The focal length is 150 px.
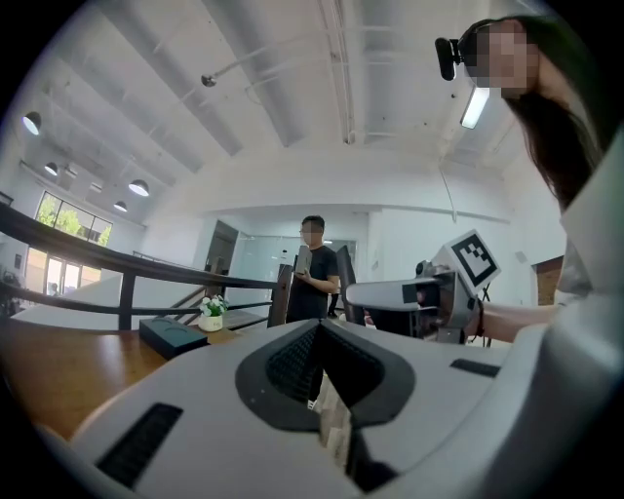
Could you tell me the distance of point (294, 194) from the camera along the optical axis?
2.175m

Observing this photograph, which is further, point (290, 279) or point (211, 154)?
point (211, 154)

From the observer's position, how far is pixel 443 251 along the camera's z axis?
0.135m

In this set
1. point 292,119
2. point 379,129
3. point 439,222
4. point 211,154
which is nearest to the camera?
point 439,222

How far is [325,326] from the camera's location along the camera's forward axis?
0.097 meters

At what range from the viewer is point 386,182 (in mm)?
1876

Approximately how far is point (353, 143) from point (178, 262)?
4489 millimetres

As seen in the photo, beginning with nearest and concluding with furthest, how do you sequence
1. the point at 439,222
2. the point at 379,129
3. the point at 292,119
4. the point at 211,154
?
1. the point at 439,222
2. the point at 379,129
3. the point at 292,119
4. the point at 211,154

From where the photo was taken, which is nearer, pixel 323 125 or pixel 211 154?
pixel 323 125

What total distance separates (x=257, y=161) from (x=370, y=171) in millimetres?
2198

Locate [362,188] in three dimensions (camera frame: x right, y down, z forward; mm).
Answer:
(692, -854, 1937)

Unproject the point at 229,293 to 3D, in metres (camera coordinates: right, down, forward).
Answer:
(-2.344, 1.265, 3.720)

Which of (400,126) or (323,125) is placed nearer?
(400,126)

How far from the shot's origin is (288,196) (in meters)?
2.196

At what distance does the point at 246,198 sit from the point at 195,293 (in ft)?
6.011

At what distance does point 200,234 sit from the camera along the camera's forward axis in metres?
2.920

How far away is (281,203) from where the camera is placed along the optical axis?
2191mm

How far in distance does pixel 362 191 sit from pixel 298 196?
928 mm

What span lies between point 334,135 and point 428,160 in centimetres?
167.7

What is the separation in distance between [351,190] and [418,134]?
61.61 inches

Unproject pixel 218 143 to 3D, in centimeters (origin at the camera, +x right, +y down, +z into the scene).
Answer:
(-204.1, -228.6, 246.5)

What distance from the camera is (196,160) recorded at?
2995mm

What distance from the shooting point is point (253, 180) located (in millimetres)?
2502
